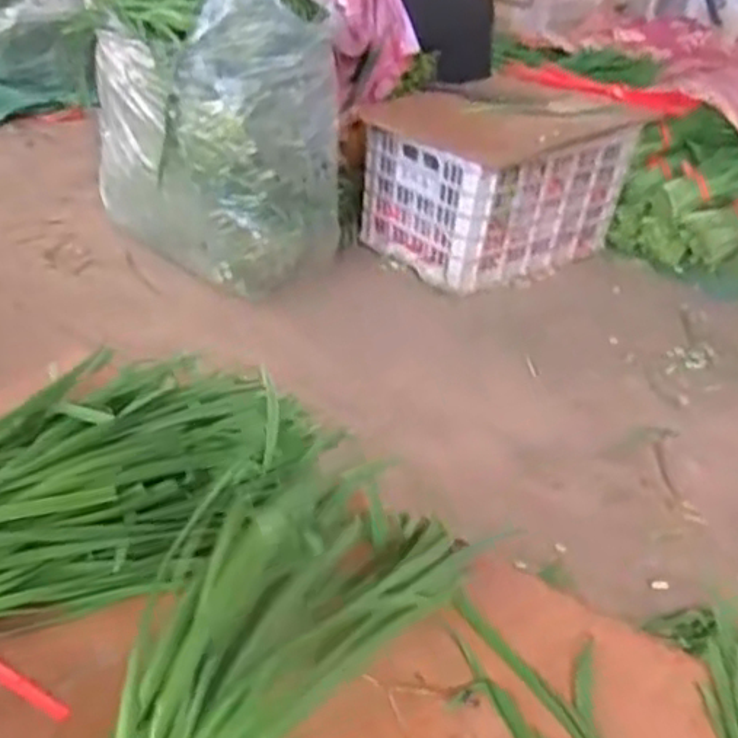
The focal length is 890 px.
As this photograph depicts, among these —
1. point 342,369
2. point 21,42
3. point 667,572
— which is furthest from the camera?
point 21,42

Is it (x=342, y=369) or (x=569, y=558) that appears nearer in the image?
(x=569, y=558)

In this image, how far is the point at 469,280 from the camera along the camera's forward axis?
1.88 m

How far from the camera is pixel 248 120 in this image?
5.476 ft

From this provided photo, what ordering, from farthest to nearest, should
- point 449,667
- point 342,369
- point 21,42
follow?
point 21,42 > point 342,369 > point 449,667

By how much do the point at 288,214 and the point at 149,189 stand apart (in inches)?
12.25

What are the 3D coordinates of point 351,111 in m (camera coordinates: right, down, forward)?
(-0.047, -0.566, 2.092)

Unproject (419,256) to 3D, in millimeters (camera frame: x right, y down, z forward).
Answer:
(101, -228, 1937)

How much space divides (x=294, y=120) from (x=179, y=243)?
1.136 feet

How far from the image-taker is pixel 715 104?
83.56 inches

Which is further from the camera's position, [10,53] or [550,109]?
[10,53]

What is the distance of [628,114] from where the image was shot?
6.451 ft

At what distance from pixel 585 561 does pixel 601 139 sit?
95.0cm

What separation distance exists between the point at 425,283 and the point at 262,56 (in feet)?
1.80

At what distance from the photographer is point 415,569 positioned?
0.56 m

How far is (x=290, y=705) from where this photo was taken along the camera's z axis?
0.44 metres

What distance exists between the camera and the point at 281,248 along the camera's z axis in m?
1.75

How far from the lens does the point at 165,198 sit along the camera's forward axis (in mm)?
1789

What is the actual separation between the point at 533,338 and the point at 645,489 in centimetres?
42.4

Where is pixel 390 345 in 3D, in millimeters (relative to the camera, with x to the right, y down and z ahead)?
(36, -38, 1654)

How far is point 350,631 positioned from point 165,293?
143.1 centimetres

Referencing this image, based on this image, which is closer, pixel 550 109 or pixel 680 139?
pixel 550 109

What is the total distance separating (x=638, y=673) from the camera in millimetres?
603
